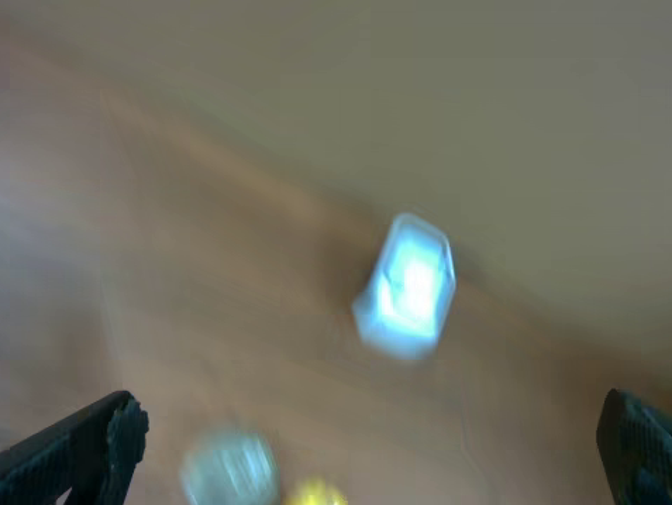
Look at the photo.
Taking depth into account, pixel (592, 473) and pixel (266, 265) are 0.563 meters apart.
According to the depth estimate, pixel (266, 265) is 0.576 meters from the camera.
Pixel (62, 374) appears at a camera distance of 0.426 meters.
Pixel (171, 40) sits 0.522 meters from the camera.
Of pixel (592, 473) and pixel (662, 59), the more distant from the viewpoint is pixel (592, 473).
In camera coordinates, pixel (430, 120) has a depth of 0.515 meters.
